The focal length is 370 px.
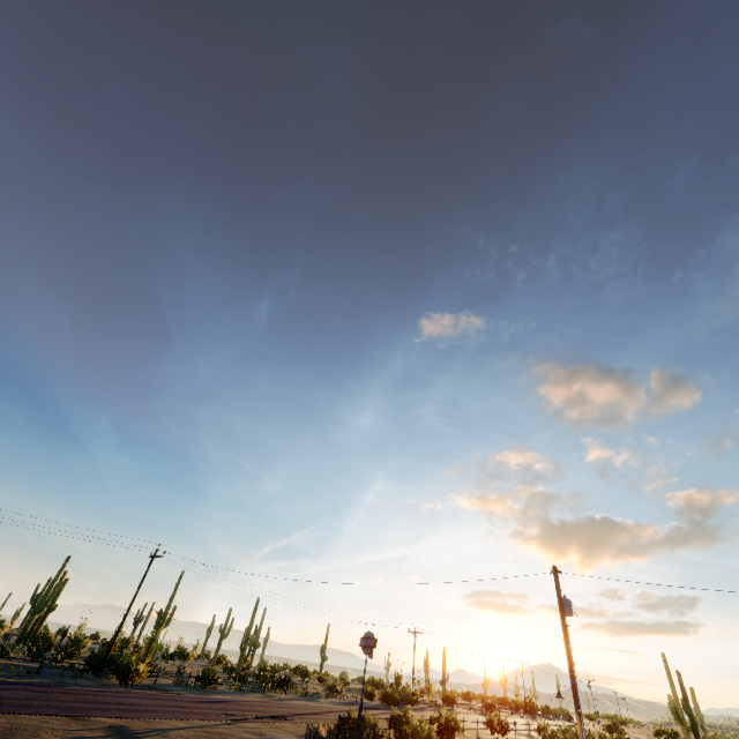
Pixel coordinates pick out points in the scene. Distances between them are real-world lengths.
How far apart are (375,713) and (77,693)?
24.9 metres

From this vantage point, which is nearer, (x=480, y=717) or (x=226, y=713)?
(x=226, y=713)

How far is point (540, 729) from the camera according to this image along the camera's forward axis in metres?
34.3

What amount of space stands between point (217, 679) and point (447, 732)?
18.1 metres

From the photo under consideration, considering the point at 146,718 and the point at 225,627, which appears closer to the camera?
the point at 146,718

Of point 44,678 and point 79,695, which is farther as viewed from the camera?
point 44,678

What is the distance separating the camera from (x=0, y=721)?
489 inches

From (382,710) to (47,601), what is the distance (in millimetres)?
34720

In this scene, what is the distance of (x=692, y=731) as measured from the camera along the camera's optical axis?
111 ft

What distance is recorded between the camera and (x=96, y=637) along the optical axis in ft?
244

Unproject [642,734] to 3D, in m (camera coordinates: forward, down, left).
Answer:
(71.06, 70.29, -52.52)

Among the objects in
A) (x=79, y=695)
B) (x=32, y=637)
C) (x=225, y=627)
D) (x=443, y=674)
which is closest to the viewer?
(x=79, y=695)

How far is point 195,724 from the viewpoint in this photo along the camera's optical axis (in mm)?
17000

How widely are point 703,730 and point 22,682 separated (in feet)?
330

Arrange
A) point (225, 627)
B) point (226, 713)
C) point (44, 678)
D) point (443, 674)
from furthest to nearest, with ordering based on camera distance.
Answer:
1. point (443, 674)
2. point (225, 627)
3. point (44, 678)
4. point (226, 713)

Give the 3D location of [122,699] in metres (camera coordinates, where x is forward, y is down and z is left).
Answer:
(19.33, 17.24, 12.90)

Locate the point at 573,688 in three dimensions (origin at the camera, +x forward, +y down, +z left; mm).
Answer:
(15234, 13163, -8403)

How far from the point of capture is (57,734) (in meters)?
12.1

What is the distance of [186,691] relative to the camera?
88.1ft

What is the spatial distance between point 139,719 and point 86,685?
1016cm

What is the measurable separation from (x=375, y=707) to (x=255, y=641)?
169 ft

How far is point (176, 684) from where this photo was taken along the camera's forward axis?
27547 mm

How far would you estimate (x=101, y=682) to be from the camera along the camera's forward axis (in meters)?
23.6
